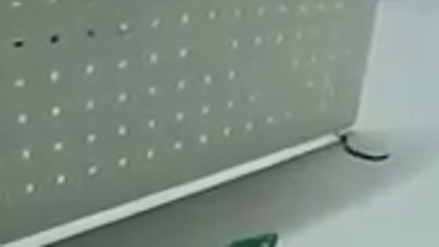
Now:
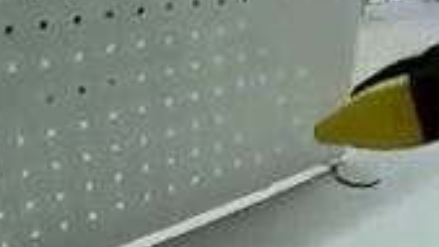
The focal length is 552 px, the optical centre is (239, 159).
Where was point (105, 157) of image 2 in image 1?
[110, 107]
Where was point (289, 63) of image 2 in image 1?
[307, 23]
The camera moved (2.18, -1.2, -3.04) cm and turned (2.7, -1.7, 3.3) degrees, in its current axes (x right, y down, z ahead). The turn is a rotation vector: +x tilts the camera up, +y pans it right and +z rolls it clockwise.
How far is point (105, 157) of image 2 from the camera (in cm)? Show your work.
In image 1: (110, 107)
Lens distortion: small
Corrected for the turn = (110, 107) rotated by (-2.7, 1.7, -3.3) degrees = (126, 140)
Shift in x = 126 - 105 = 21 px
Pixels from centre = 126 - 239 = -113 px
Depth = (focal length · move right - pixels from centre · move ahead) / shift = (552 · 2.18 - (-113) · (-3.04)) / 21 = (1203.36 - 343.52) / 21 = 859.84 / 21 = 40.9 cm
